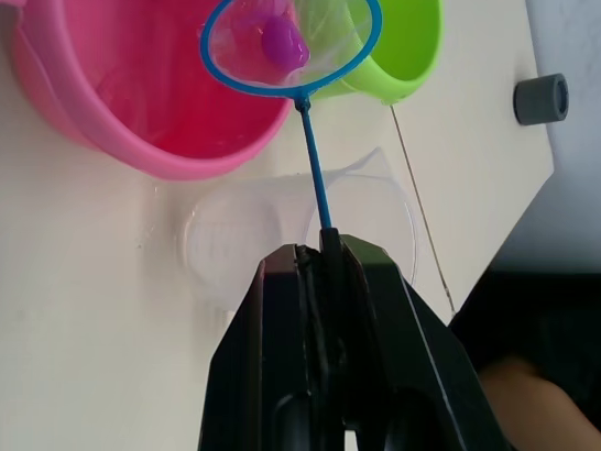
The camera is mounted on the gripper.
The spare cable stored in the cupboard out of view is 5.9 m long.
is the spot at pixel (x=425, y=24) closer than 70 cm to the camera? yes
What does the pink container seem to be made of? plastic
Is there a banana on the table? no
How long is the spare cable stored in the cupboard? 5.9 m
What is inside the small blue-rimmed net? a purple object
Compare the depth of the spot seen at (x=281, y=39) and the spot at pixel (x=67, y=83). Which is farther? the spot seen at (x=281, y=39)
